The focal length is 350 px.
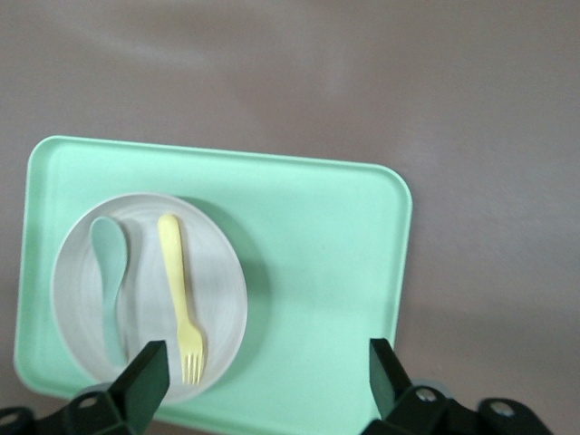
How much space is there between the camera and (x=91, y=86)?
352 mm

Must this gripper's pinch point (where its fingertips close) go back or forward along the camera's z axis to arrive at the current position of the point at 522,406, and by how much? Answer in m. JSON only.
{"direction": "back", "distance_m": 0.068}

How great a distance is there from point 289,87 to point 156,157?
145mm

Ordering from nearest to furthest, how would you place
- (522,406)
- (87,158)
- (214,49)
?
1. (522,406)
2. (214,49)
3. (87,158)

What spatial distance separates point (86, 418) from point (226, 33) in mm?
325

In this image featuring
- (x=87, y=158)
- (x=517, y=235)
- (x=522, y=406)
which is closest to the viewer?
(x=522, y=406)

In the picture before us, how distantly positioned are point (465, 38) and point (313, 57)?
0.129 meters

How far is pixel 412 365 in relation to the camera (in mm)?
310

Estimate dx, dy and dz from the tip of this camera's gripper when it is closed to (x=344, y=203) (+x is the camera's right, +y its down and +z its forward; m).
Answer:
(0.057, -0.074, 0.148)

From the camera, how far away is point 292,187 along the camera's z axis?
1.048ft

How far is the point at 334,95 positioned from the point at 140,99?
0.625 ft

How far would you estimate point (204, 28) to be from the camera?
33.0cm

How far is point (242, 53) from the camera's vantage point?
0.325 m

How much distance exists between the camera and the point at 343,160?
31.3cm

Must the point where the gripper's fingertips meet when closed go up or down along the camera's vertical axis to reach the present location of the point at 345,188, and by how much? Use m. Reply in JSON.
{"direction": "up", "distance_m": 0.087}

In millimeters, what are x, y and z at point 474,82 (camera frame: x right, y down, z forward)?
(154, -115, 294)

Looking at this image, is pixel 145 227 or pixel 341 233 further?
pixel 145 227

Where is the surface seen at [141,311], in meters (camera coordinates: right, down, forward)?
(-0.149, 0.091, 0.345)

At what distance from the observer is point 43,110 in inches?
14.24

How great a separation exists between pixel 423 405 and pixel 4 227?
44.3cm

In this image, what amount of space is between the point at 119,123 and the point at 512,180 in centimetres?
36.7

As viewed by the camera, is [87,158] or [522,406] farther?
[87,158]

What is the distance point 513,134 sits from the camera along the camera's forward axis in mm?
290

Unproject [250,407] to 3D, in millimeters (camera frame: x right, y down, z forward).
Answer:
(-40, 180, 332)

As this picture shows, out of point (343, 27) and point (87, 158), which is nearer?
point (343, 27)

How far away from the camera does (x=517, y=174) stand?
0.955 ft

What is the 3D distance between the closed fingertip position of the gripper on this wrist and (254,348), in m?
0.179
